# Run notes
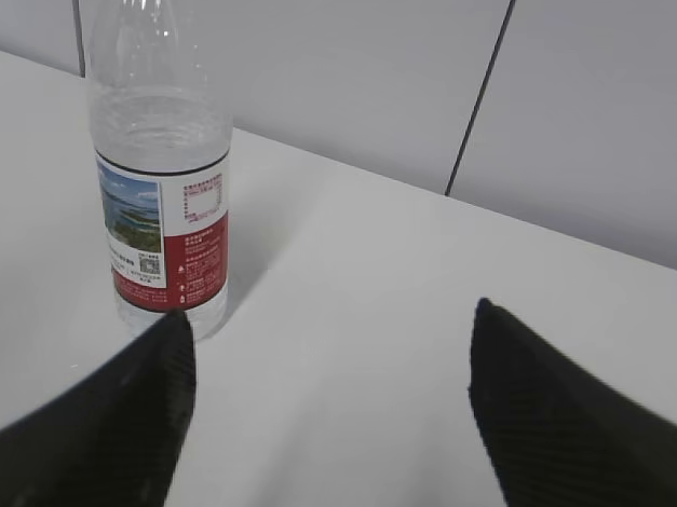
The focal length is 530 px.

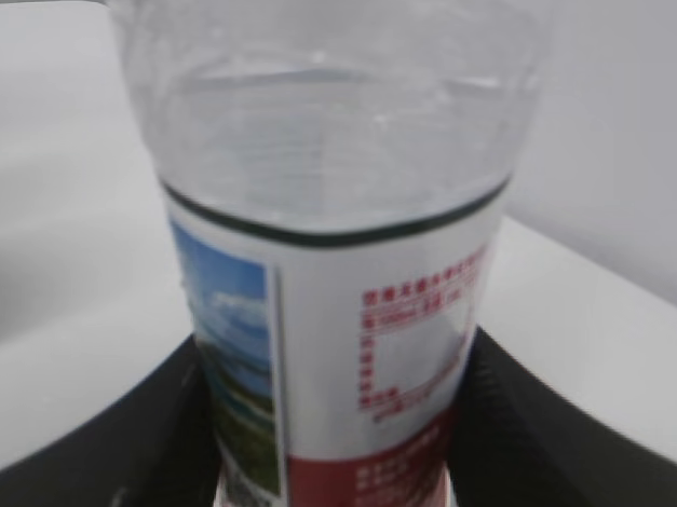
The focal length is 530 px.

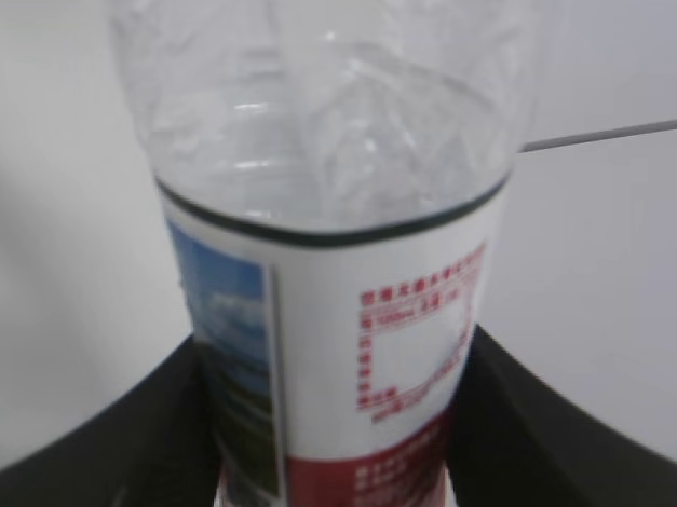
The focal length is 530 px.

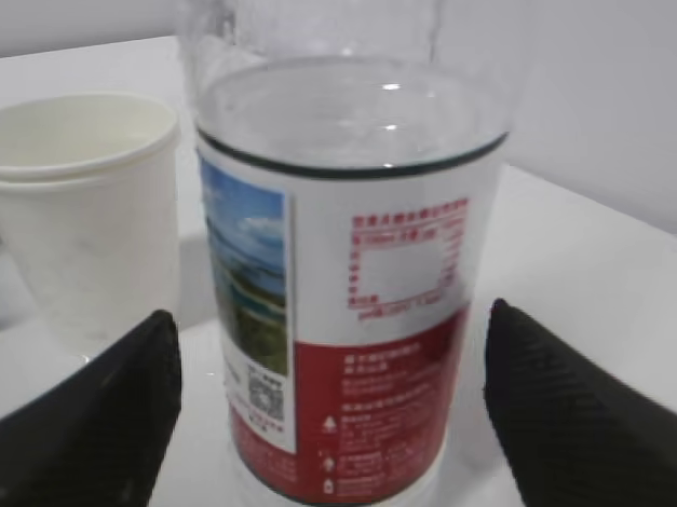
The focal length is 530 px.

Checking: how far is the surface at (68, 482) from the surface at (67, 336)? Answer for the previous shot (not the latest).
Estimated: 18.8 centimeters.
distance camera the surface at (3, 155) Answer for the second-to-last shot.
The surface at (3, 155) sits about 21.2 centimeters away.
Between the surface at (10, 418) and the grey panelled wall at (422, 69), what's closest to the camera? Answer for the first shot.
The surface at (10, 418), it seems.
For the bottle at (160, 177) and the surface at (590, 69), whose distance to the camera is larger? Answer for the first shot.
The surface at (590, 69), I'd say.
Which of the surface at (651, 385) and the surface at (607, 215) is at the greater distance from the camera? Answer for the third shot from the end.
The surface at (607, 215) is farther.
